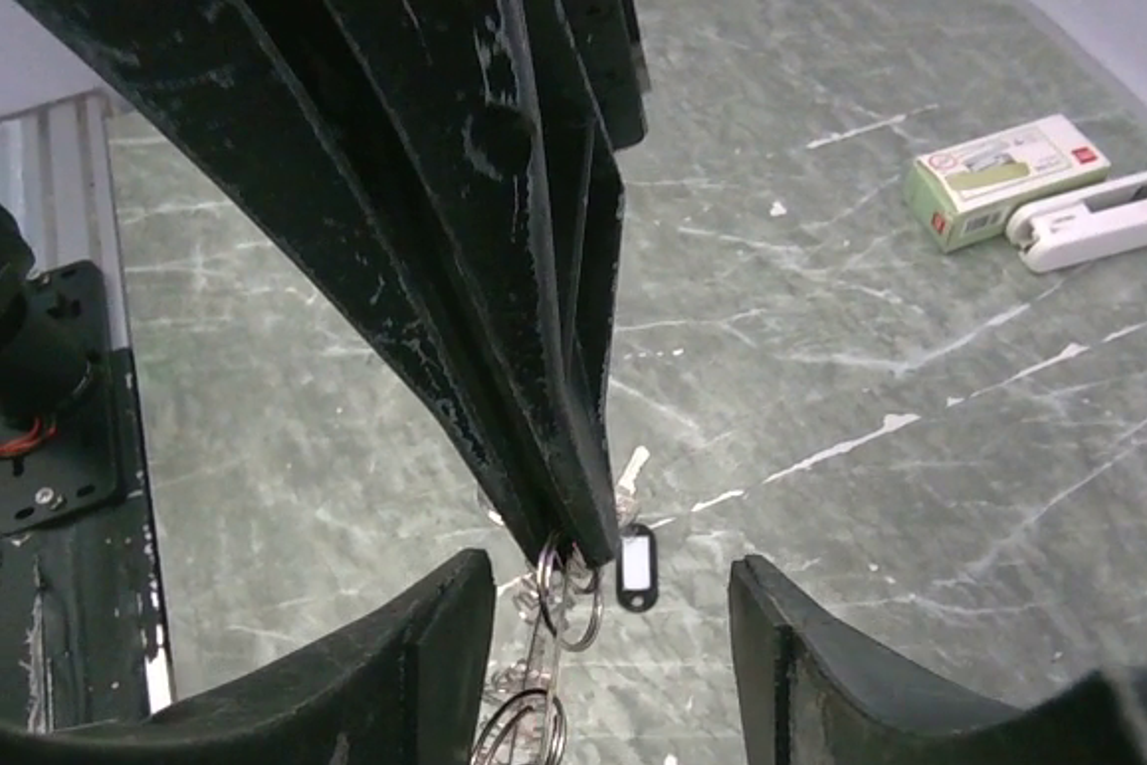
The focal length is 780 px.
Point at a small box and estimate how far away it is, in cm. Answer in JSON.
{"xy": [965, 189], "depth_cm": 47.9}
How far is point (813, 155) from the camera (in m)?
0.55
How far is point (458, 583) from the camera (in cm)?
12.3
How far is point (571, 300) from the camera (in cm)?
13.3
